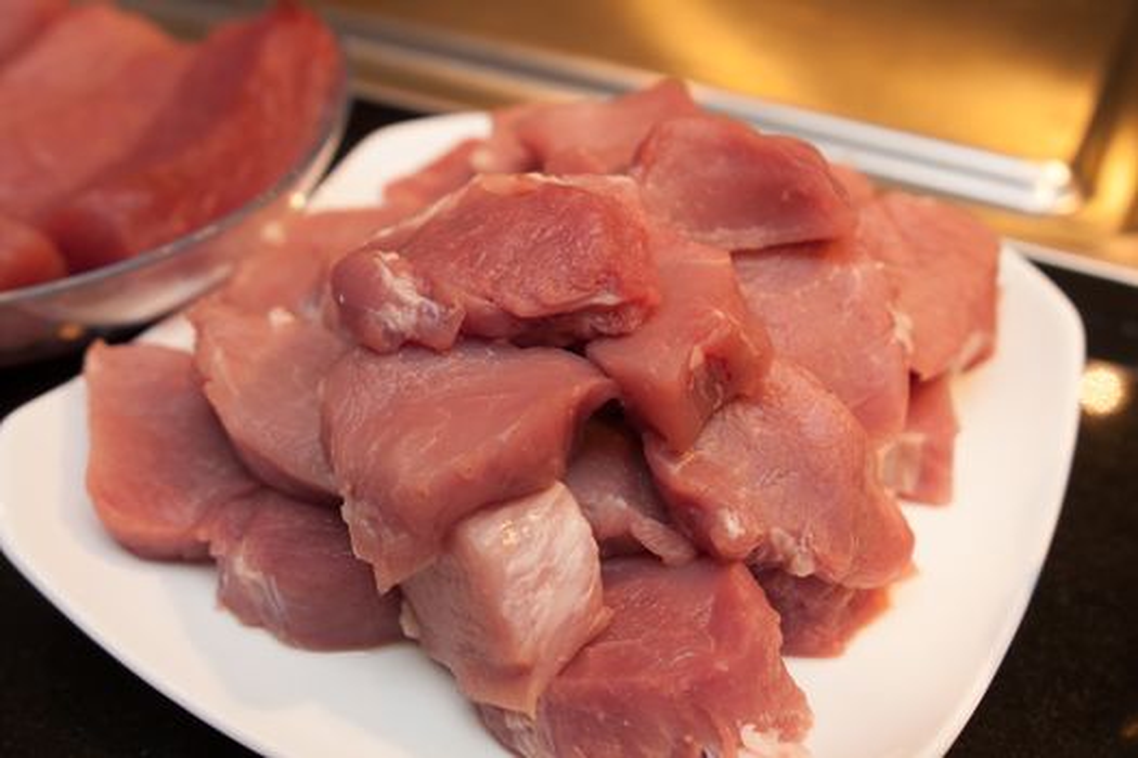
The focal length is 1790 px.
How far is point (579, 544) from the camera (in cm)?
38.5
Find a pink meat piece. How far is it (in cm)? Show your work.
Location: (514, 263)
Edges: (332, 280), (644, 250)
Size in the image = √((644 - 332)² + (280 - 250)²) = 313 px
True size ≈ 7.0 cm
Distance = focal length × true size / size in the image = 1790 × 7.0 / 313 = 40.0 cm
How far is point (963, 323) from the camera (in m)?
0.468
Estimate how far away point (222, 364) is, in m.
0.438
